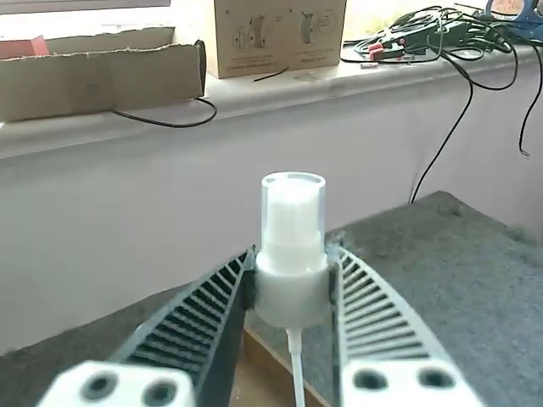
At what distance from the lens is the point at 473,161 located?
0.782 meters

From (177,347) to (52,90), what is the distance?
330 millimetres

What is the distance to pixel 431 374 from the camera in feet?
0.254

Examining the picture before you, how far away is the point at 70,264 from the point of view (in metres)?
0.443

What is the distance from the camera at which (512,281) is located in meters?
0.533

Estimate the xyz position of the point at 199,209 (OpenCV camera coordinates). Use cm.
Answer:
(-9.3, 0.7, 50.0)

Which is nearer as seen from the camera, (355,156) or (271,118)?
(271,118)

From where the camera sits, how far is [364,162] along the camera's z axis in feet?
2.041

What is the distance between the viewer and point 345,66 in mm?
552

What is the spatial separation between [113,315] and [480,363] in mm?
441

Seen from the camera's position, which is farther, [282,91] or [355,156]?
[355,156]

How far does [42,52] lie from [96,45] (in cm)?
8.2

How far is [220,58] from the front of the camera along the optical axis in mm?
478

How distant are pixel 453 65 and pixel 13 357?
2.350 feet

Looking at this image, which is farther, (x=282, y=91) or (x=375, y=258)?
(x=375, y=258)

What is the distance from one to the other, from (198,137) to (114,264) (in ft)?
0.613

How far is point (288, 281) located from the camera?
120 millimetres

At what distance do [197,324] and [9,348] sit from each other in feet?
1.548

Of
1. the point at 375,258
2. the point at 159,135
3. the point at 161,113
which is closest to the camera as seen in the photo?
the point at 161,113

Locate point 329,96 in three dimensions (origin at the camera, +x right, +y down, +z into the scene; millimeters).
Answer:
(77, -143, 508)

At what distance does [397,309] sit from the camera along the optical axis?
9.6 cm

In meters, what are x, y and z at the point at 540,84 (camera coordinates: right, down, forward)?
(0.550, -0.244, 0.782)

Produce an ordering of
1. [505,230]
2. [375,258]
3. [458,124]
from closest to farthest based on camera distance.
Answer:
[375,258], [505,230], [458,124]
